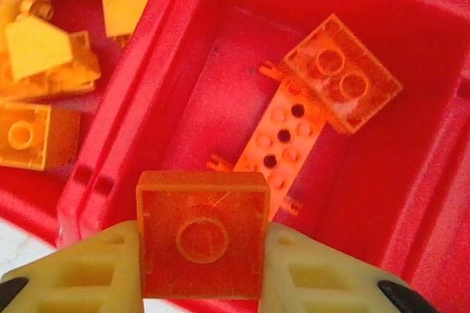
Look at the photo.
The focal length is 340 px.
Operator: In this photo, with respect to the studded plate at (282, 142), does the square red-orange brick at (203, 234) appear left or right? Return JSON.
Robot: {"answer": "left"}
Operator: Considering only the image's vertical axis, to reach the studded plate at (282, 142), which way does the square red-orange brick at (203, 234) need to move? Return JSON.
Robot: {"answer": "up"}
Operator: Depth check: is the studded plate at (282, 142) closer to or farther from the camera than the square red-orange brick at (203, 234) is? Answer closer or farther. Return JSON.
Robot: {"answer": "farther"}
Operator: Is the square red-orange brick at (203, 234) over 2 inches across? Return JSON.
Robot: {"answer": false}
